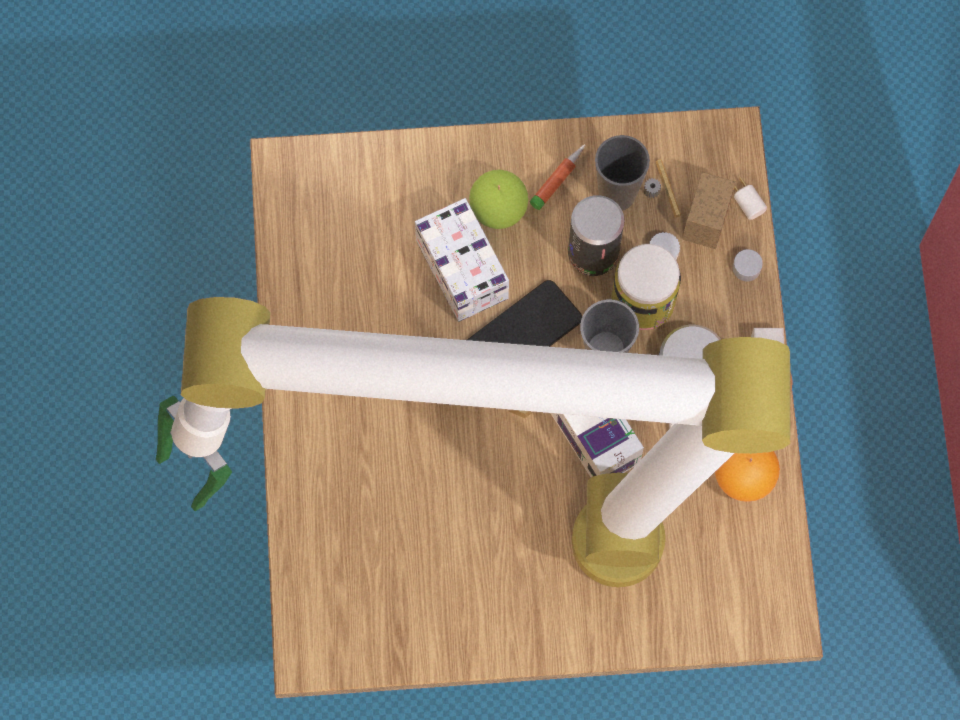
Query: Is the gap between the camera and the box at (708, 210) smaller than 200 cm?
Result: No
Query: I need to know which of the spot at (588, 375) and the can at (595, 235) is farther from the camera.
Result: The can at (595, 235)
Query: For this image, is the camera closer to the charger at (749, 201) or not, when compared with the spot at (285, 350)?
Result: No
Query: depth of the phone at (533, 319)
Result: 306 cm
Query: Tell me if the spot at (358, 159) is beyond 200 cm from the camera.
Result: Yes
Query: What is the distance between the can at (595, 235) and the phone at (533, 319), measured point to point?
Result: 15 cm
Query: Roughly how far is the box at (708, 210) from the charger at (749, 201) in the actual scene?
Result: 8 cm
